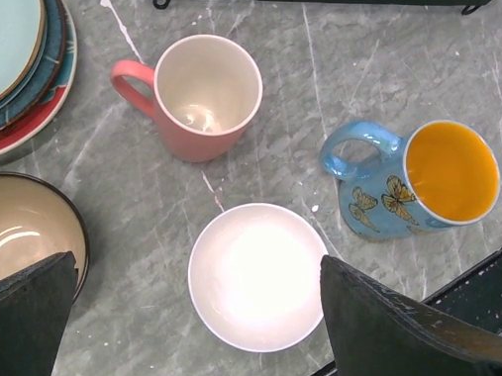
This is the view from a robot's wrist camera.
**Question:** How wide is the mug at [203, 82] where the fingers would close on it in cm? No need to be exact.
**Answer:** 9 cm

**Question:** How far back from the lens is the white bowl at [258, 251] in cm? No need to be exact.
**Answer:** 37 cm

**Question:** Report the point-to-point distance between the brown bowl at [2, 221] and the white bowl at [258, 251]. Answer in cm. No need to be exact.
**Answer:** 21 cm

